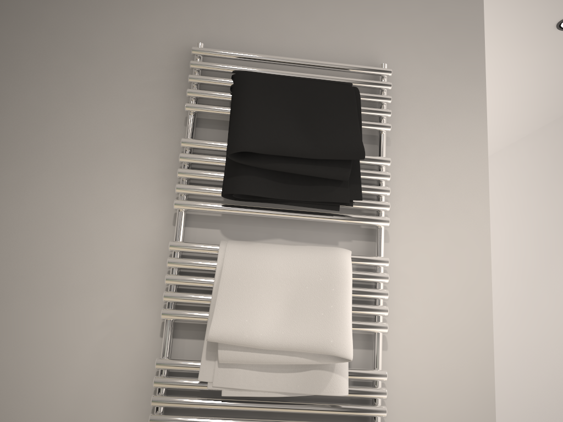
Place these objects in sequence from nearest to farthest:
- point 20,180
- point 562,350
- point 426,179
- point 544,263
1. point 20,180
2. point 426,179
3. point 562,350
4. point 544,263

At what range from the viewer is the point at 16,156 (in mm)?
1062

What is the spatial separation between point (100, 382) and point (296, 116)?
674 mm

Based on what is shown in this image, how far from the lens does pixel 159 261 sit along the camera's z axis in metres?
1.05

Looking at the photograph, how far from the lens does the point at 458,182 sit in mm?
1160

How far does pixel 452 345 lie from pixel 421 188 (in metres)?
0.36

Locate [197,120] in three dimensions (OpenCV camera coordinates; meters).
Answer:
(-0.19, -0.17, 1.12)

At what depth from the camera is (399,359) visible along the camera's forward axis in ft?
3.47

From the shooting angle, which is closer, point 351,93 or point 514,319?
point 351,93

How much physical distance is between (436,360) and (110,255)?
0.74 metres

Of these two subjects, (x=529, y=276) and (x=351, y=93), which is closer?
(x=351, y=93)

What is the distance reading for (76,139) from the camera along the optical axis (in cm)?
108

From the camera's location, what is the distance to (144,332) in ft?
3.33

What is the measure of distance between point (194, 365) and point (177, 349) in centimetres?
7

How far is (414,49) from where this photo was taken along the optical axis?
48.1 inches

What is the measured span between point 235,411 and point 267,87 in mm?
678

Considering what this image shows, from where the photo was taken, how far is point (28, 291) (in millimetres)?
1006

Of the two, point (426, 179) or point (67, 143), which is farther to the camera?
point (426, 179)

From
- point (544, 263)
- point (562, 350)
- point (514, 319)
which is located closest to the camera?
point (562, 350)

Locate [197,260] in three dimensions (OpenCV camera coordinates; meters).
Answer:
(-0.17, 0.14, 1.01)

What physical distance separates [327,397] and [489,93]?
7.24 feet

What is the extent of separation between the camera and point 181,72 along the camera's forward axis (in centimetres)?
114

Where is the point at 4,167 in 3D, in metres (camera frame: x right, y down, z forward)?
(-0.60, -0.06, 1.05)
